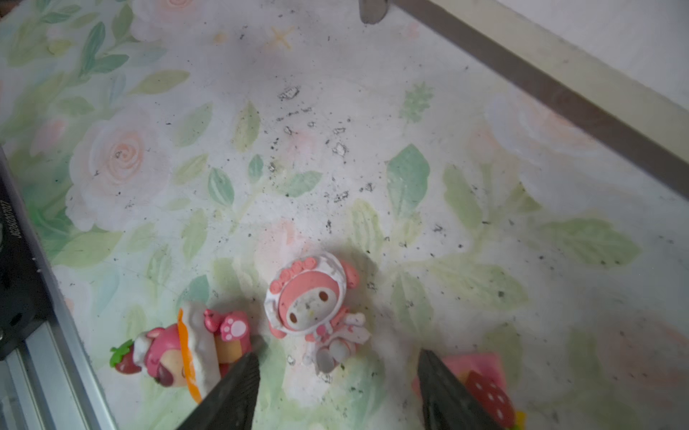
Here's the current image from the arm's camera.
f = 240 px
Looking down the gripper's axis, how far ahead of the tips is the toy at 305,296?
0.039 meters or so.
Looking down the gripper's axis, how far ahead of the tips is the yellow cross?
0.214 meters or so.
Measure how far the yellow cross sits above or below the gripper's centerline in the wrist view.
Roughly 0.135 meters up.
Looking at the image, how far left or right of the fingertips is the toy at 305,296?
0.016 meters to the left.
